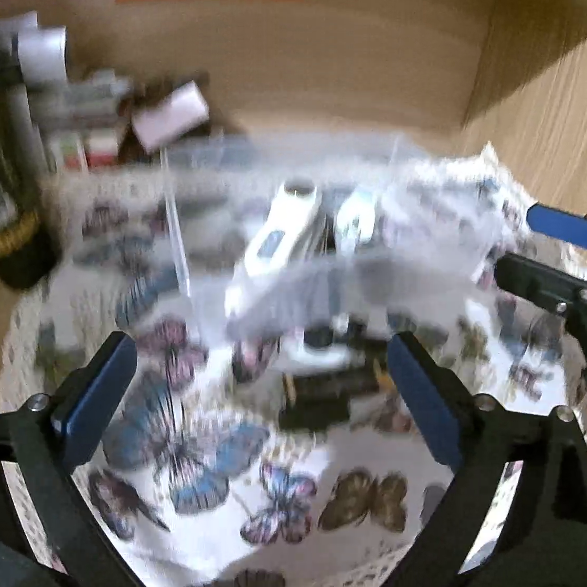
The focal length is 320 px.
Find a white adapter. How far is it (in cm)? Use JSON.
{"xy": [353, 221], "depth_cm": 28.7}
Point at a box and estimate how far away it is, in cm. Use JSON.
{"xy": [419, 264], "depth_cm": 21.1}
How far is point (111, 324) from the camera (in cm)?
20.9
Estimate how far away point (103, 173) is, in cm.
25.9
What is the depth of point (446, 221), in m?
0.282
